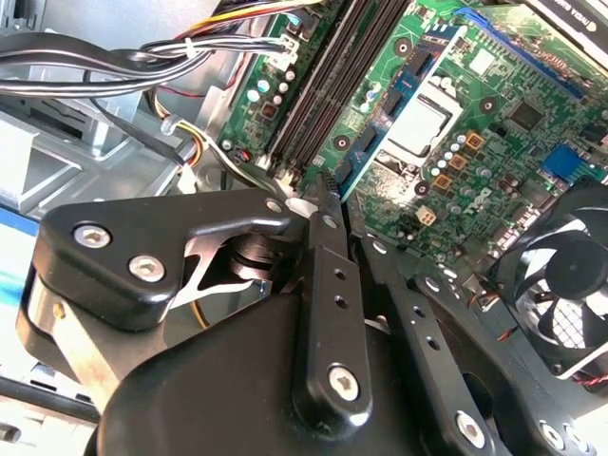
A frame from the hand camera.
In this image, the depth of the black fan seen at 569,286 is roughly 22 cm.
Measured from the camera, the processor socket seen at 418,119 is 26 cm away.
Looking at point 419,30 and the ram seen at 352,169, the camera sits closer to the ram seen at 352,169.
The range from the camera to point 79,329 is 7 cm.
By my estimate, point 39,236 is 7 cm from the camera.
The camera's distance to point 316,27 is greater than its distance to point 417,407 by 16 cm.
